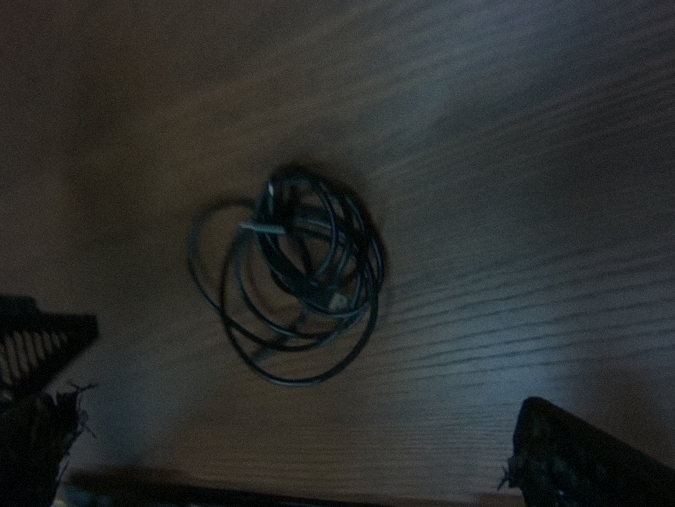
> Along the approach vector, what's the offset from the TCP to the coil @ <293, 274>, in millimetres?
Approximately 198 mm
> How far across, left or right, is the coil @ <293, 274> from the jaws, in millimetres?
3 mm to the left
